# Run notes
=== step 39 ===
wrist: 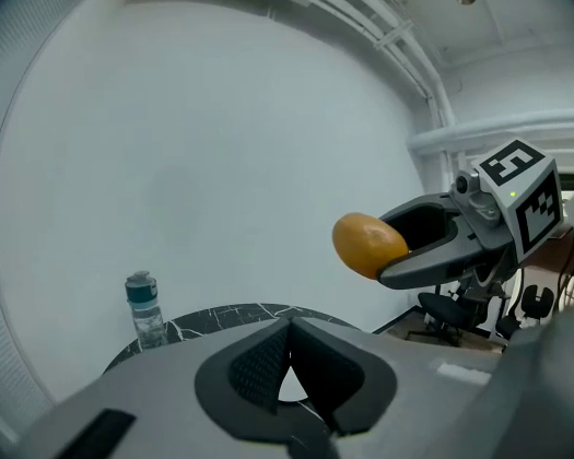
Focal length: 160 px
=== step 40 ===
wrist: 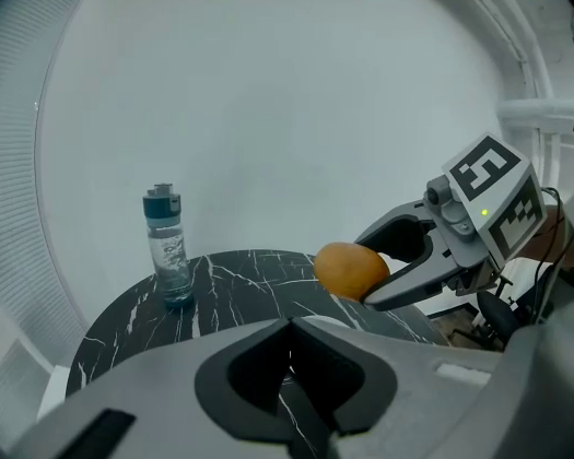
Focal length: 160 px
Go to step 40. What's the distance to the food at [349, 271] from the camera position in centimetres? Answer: roughly 15.2 centimetres
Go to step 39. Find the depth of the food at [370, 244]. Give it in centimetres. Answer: roughly 13.9 centimetres
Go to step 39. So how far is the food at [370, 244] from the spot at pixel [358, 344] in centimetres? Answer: roughly 9.6 centimetres
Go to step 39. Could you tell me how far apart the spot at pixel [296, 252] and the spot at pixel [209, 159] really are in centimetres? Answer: roughly 62.4 centimetres
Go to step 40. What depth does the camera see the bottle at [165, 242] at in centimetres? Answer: roughly 26.8 centimetres
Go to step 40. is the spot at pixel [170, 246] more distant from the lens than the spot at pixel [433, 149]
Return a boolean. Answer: false
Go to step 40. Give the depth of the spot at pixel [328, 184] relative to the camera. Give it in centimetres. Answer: roughly 64.5 centimetres
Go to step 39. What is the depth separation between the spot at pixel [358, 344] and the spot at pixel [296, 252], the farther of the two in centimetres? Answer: roughly 80.7 centimetres
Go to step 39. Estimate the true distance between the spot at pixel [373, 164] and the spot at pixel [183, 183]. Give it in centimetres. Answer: roughly 128.9 centimetres
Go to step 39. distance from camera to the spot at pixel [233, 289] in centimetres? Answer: roughly 71.9 centimetres
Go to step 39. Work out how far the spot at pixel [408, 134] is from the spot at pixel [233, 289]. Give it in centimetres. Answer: roughly 229.1 centimetres
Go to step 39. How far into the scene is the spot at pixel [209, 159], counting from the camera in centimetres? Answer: roughly 66.0 centimetres
